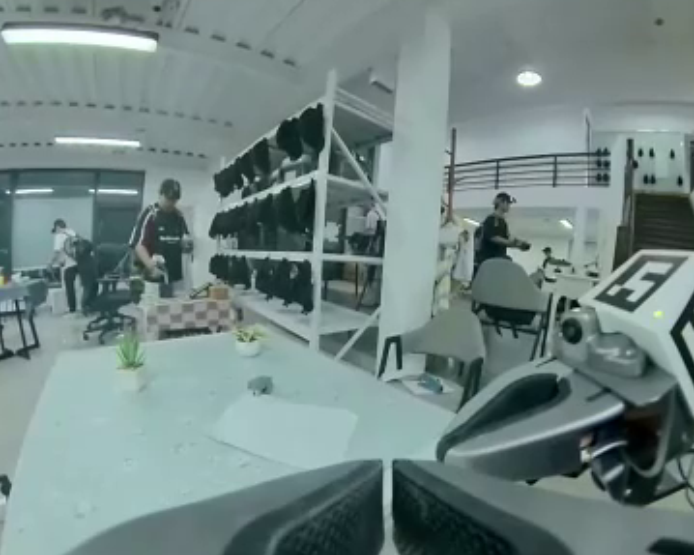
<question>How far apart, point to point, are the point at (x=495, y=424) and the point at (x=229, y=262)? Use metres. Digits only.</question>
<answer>2.74</answer>
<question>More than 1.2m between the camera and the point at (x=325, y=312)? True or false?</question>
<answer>True.</answer>
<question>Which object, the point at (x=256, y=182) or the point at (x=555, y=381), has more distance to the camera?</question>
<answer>point at (x=256, y=182)</answer>
